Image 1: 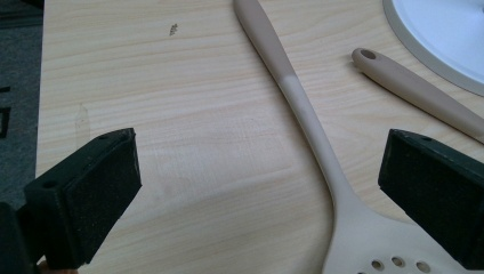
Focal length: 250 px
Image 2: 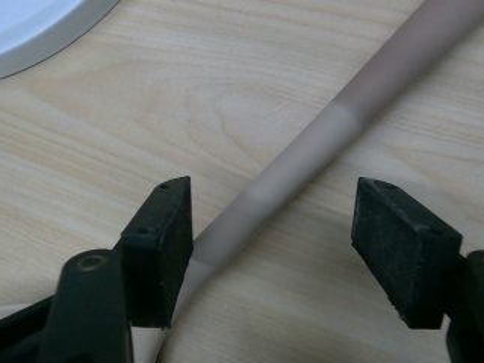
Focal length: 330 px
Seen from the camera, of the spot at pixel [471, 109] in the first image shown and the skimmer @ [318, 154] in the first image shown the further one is the spot at pixel [471, 109] in the first image shown.
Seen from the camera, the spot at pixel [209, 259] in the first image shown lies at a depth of 6.0 in.
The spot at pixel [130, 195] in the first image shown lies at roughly 3.4 in from the camera.
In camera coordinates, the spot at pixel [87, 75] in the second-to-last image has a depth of 7.9 in.
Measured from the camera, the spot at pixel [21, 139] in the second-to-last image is 30.8 in away.
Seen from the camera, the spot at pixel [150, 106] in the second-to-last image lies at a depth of 7.6 in.
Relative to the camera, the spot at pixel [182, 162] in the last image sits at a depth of 5.2 in.
